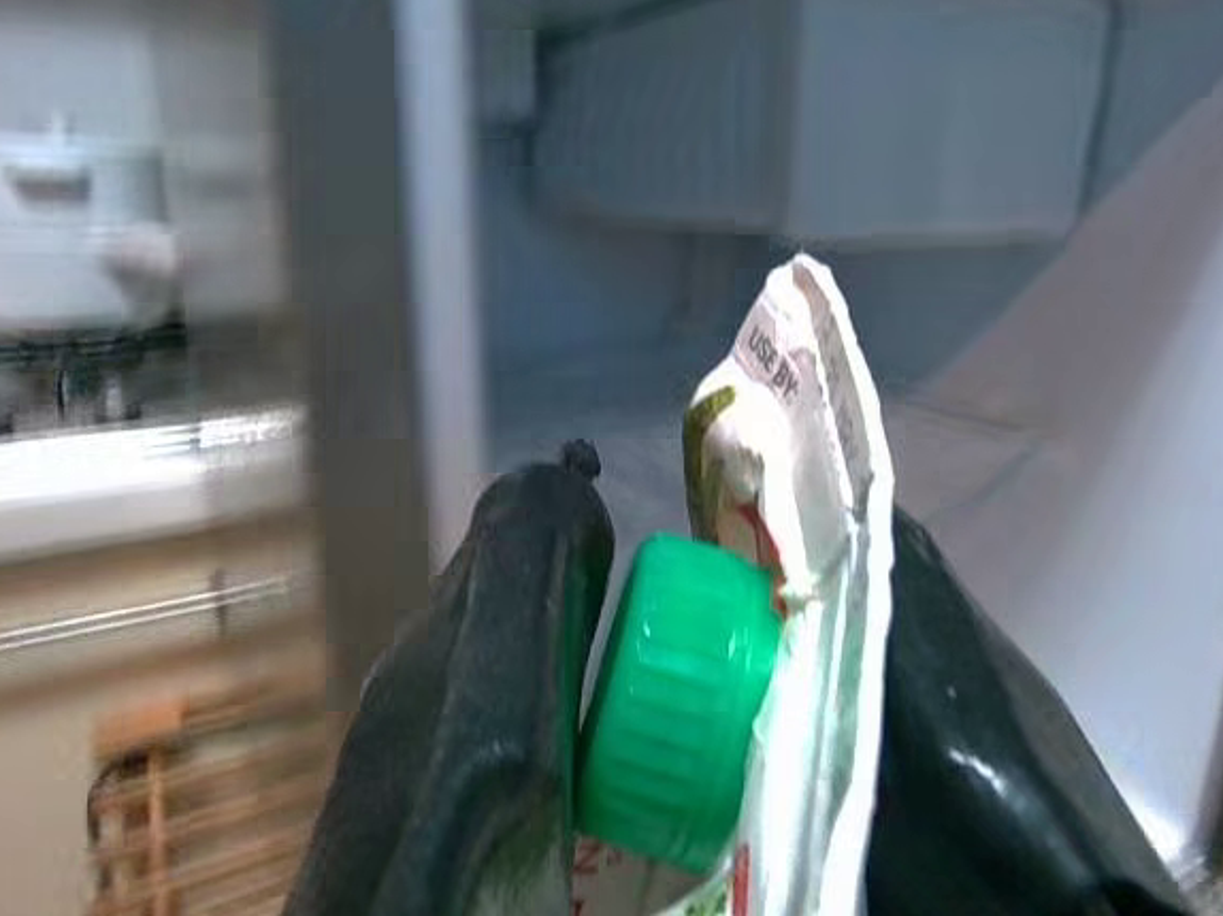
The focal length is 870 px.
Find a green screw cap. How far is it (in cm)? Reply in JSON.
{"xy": [770, 618], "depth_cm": 7.7}
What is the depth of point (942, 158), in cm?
35.1
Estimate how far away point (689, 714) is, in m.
0.073
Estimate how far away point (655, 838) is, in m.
0.074
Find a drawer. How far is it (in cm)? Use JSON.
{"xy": [812, 96], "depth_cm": 31.8}
